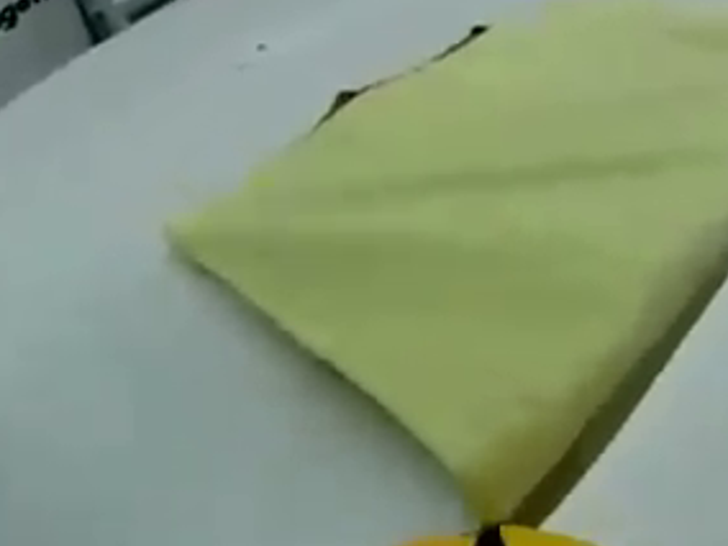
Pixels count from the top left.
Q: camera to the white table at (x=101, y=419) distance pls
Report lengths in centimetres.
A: Looks like 18.7 centimetres.
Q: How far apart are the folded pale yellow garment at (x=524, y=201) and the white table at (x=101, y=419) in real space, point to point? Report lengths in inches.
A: My estimate is 7.2 inches.
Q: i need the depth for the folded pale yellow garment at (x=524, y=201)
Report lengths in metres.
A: 0.199 metres, roughly.
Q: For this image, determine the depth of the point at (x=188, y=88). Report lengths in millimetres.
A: Its depth is about 436 millimetres.
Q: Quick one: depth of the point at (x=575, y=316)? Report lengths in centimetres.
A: Around 15.5 centimetres.
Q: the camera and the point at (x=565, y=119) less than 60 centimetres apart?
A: Yes
